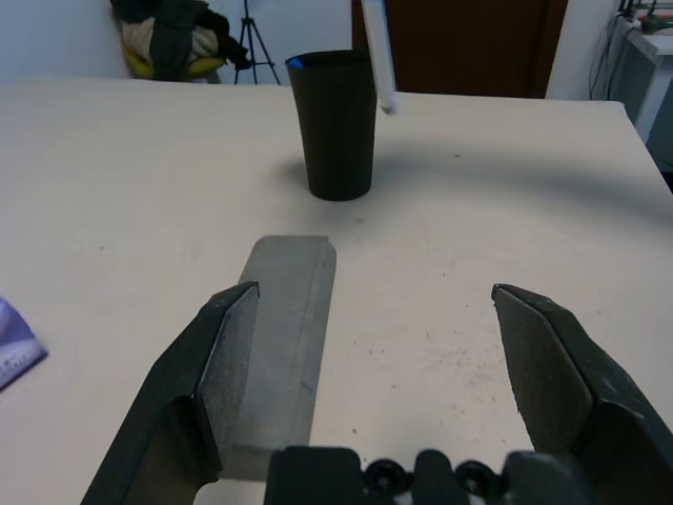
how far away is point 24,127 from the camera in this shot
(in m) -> 0.621m
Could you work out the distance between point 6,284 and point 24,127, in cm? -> 45.4cm
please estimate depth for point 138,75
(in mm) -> 1604mm
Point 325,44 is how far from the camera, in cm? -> 210.0cm
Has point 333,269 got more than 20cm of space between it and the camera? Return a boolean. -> True
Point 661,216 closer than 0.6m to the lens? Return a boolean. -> True
